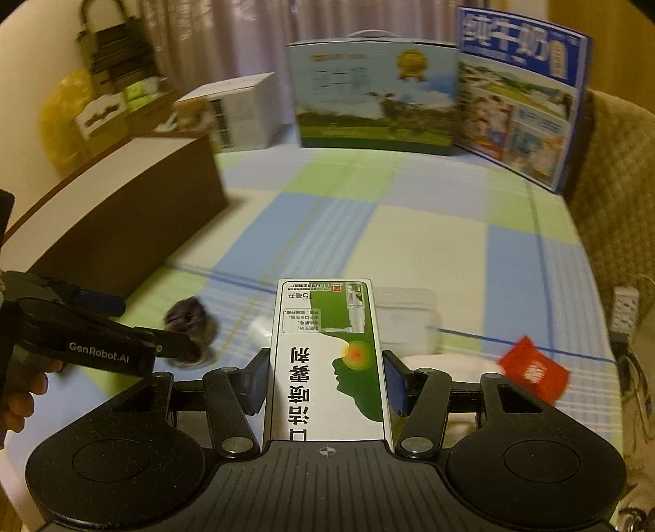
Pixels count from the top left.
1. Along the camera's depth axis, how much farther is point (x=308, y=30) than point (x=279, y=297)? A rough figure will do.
I'd say 90 cm.
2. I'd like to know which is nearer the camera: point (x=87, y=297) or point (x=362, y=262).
Point (x=87, y=297), I think.
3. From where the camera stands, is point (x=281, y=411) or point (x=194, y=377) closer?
Pretty sure it's point (x=281, y=411).
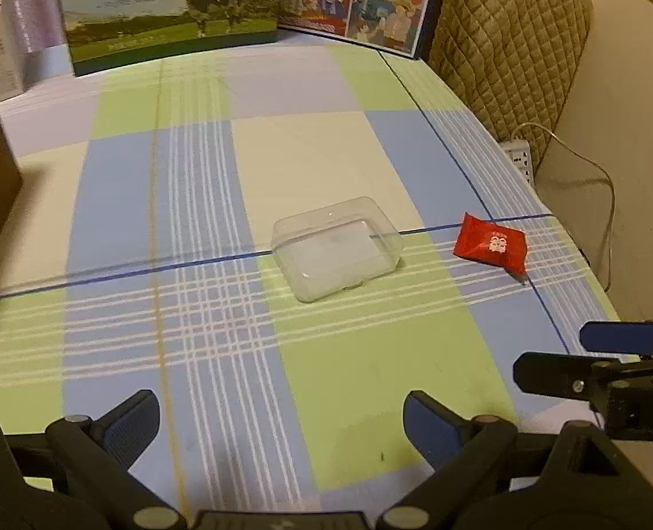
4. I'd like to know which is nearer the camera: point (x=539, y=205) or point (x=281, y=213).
Point (x=281, y=213), I think.
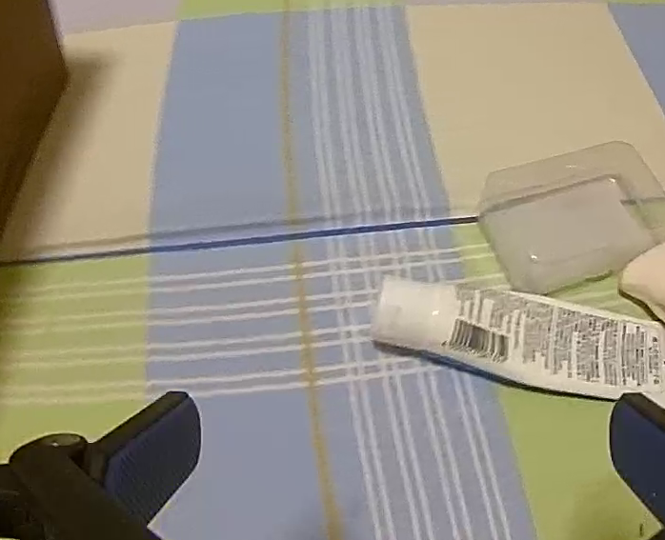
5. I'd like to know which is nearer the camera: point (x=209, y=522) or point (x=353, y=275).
Point (x=209, y=522), I think.
